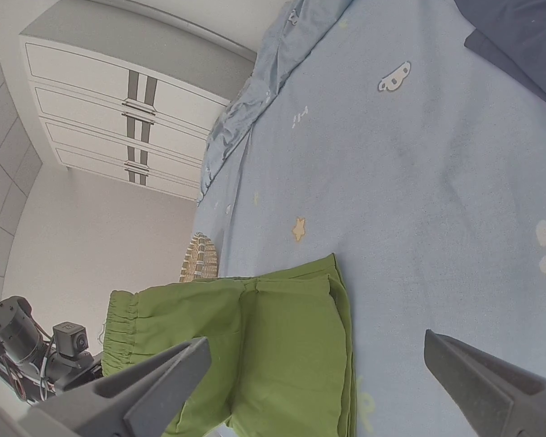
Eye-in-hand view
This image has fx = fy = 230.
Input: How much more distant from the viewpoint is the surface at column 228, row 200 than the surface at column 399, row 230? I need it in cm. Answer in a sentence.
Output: Measured from the camera, the surface at column 228, row 200 sits behind the surface at column 399, row 230 by 58.7 cm.
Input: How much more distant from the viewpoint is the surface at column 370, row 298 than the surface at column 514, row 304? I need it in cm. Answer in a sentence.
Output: Measured from the camera, the surface at column 370, row 298 sits behind the surface at column 514, row 304 by 10.6 cm.
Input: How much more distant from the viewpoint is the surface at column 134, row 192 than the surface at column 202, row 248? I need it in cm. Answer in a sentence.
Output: Measured from the camera, the surface at column 134, row 192 sits behind the surface at column 202, row 248 by 197.4 cm.
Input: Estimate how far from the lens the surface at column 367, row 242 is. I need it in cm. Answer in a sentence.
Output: The scene depth at the surface at column 367, row 242 is 21.7 cm.
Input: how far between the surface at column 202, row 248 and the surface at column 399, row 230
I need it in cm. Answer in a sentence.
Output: The actual distance between the surface at column 202, row 248 and the surface at column 399, row 230 is close to 55.0 cm.
